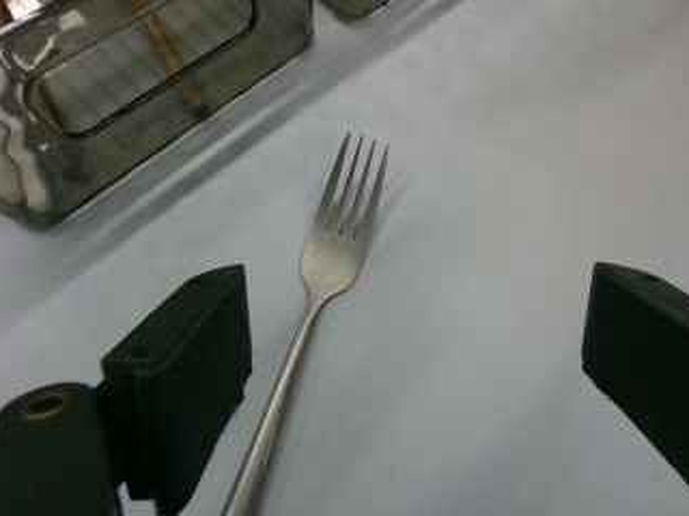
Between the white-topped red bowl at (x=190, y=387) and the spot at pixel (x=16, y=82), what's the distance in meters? White-topped red bowl not visible
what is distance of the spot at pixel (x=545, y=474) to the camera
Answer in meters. 0.162
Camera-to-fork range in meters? 0.183
